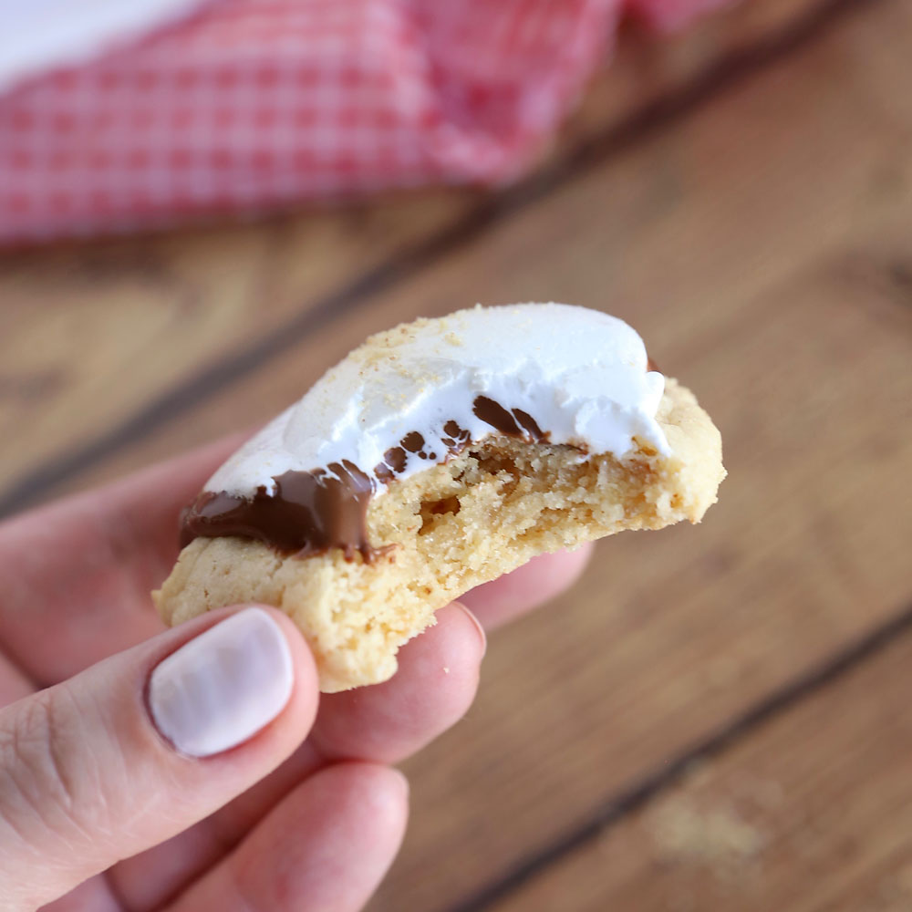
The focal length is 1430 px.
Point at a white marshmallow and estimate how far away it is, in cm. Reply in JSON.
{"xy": [447, 384], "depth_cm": 13.2}
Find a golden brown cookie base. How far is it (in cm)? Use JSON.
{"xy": [454, 539], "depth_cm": 13.6}
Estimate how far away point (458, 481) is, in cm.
13.7
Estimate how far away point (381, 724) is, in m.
0.160
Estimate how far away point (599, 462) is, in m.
0.133
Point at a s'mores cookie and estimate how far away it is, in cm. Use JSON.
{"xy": [440, 477], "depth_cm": 13.4}
